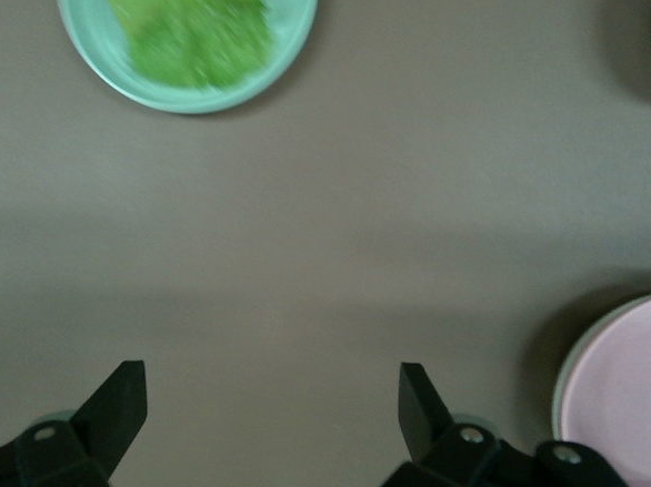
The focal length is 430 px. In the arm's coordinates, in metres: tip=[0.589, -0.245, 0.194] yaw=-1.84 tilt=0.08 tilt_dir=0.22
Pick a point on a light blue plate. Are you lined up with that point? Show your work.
Light blue plate: at (97, 34)
Where the gripper would land: (295, 295)
Error right in the image: about -0.152 m
Error up in the image: about 0.212 m
Image right, in the arm's axes = (cos(yaw), sin(yaw)) = (cos(-1.84), sin(-1.84)) = (-0.266, -0.964)
Image up, in the arm's axes = (-sin(yaw), cos(yaw)) = (0.964, -0.266)
Move = error right * image right + error up * image up = -0.152 * (-0.266, -0.964) + 0.212 * (0.964, -0.266) = (0.245, 0.090) m
Target = tip + move = (0.589, -0.245) + (0.245, 0.090) = (0.834, -0.155) m
Distance to move = sqrt(0.245^2 + 0.090^2) = 0.261 m
Lined up (within 0.02 m)? 0.261 >= 0.02, so no
